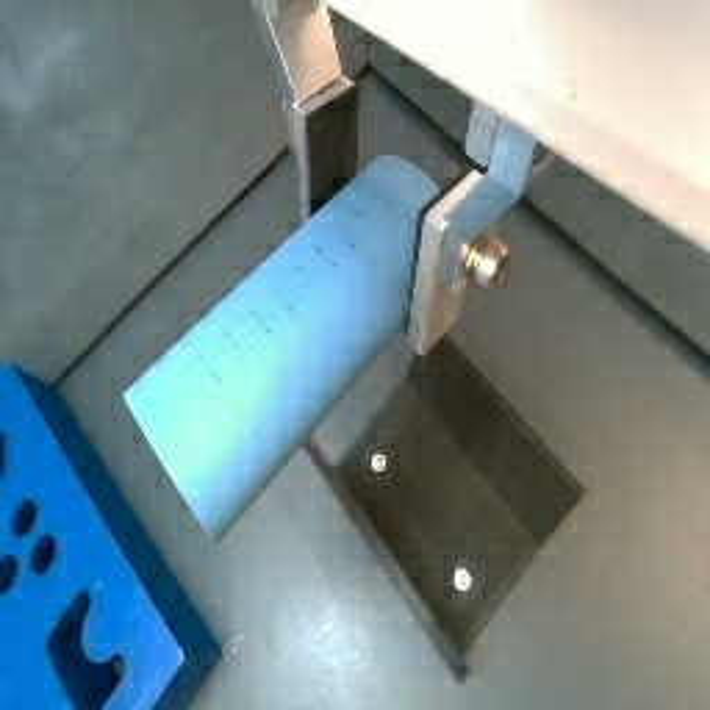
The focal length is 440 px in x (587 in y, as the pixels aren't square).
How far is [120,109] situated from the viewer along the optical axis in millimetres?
351

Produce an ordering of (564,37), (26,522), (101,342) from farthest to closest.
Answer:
1. (101,342)
2. (26,522)
3. (564,37)

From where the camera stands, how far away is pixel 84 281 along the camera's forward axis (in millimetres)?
365

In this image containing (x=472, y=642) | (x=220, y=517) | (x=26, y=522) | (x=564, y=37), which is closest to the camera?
(x=564, y=37)

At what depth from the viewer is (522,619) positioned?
0.857 feet

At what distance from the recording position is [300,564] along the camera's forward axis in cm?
29.4

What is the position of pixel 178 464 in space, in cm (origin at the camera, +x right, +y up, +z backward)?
(-4.1, -2.0, -10.7)

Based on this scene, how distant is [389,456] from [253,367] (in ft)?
0.65

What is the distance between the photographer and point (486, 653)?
25.9 centimetres

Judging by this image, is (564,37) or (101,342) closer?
(564,37)

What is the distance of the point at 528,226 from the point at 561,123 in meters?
0.30

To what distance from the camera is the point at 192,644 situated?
25.8cm

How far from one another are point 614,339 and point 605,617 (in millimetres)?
139

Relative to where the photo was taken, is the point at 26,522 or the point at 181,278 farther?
the point at 181,278

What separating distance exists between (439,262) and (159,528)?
284 mm

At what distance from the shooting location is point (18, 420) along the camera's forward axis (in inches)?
12.20

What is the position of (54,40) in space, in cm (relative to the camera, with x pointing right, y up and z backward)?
(-22.3, 18.2, -32.8)

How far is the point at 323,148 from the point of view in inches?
5.67

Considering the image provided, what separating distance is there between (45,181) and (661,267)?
0.46m

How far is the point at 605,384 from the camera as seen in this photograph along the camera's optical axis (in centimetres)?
29.6

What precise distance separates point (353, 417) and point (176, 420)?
21.7 centimetres

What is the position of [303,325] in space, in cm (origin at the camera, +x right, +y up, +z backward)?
(-1.2, 0.7, -12.3)
